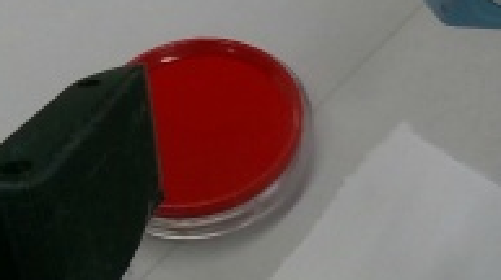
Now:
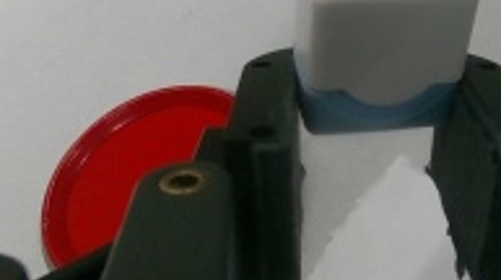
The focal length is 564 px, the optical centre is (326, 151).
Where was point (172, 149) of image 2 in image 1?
[206, 91]
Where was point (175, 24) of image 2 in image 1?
out of view
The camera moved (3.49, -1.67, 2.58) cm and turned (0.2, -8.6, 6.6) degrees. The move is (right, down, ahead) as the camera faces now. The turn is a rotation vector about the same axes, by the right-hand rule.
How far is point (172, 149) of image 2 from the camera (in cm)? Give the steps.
In image 1: (206, 91)
Lens distortion: small
Corrected for the turn = (206, 91) rotated by (-0.2, 8.6, -6.6) degrees = (286, 103)
Parallax in x = 286 - 172 = 114 px
Pixels from centre = 286 - 326 = -40 px
Depth = (focal length * move right - pixels from centre * move ahead) / parallax = (564 * 3.49 - (-40) * 2.58) / 114 = (1968.36 - (-103.2)) / 114 = 2071.56 / 114 = 18.2 cm
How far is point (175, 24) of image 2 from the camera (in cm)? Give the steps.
In image 1: out of view, so can't triangulate
Depth ~ 23.6 cm
